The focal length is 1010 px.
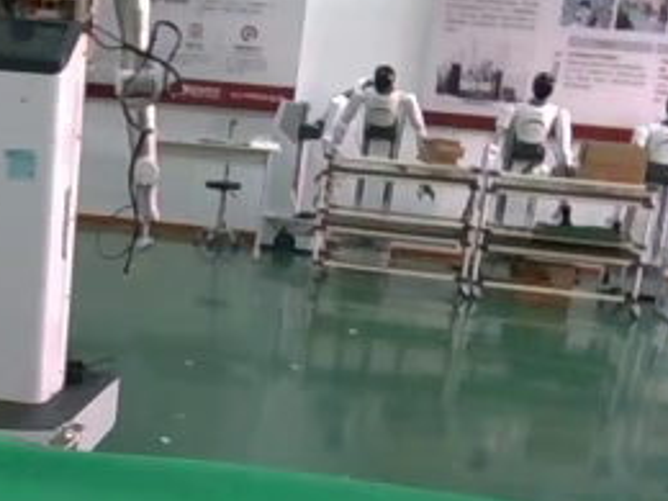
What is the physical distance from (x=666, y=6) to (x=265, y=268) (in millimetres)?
2835

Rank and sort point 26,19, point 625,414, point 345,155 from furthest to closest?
point 345,155, point 625,414, point 26,19

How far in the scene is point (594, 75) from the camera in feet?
21.732

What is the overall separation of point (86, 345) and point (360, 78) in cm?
314.8

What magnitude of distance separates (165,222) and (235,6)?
4.684 ft

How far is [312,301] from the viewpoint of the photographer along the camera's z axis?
5416 millimetres

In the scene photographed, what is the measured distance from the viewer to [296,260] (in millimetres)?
6443

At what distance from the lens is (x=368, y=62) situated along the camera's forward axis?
261.86 inches

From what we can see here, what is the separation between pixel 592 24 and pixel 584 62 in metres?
0.223

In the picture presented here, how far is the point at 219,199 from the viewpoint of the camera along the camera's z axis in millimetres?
6677

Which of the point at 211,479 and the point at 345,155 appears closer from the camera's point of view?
the point at 211,479

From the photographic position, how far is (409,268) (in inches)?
248.67

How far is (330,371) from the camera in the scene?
4194mm

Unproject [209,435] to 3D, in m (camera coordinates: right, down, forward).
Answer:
(-0.409, 0.607, 3.263)

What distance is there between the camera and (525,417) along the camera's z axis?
3905mm

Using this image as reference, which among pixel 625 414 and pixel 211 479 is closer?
pixel 211 479

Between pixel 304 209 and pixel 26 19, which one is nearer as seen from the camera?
pixel 26 19

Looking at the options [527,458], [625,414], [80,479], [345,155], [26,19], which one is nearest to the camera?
[80,479]

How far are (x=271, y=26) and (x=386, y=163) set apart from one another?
1245 millimetres

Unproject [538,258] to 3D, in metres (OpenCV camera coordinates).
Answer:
(1.149, 0.065, 6.105)

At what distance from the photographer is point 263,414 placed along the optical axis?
3531 millimetres

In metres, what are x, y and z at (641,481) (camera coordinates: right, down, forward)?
(0.970, 0.745, 3.328)

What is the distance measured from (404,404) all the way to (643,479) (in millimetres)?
901
